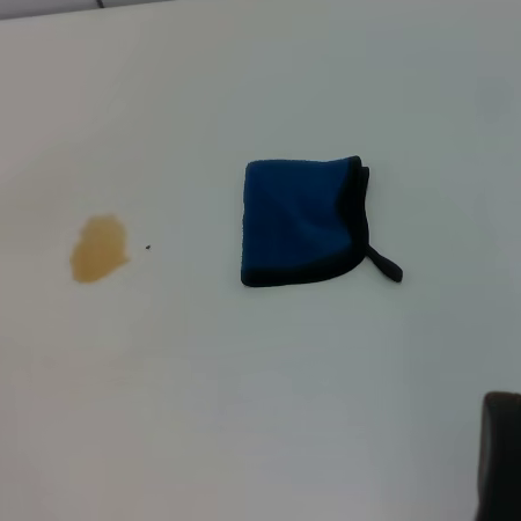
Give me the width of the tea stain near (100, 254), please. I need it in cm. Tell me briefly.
4.4cm wide.
